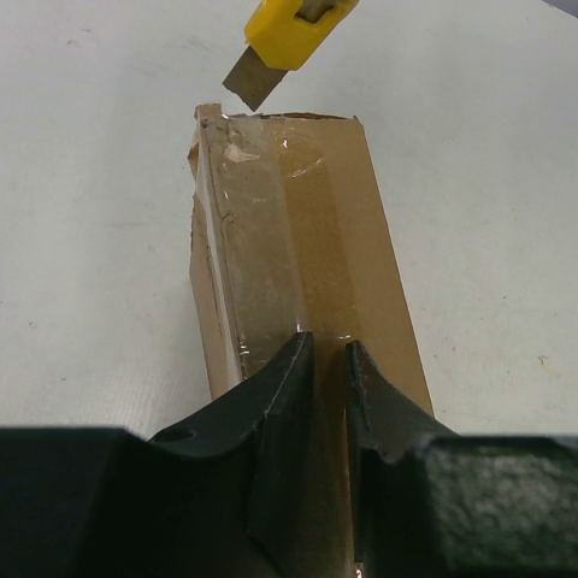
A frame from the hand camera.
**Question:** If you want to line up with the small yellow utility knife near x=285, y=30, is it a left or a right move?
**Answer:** Left.

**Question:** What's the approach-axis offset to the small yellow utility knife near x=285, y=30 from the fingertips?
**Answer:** 5.8 cm.

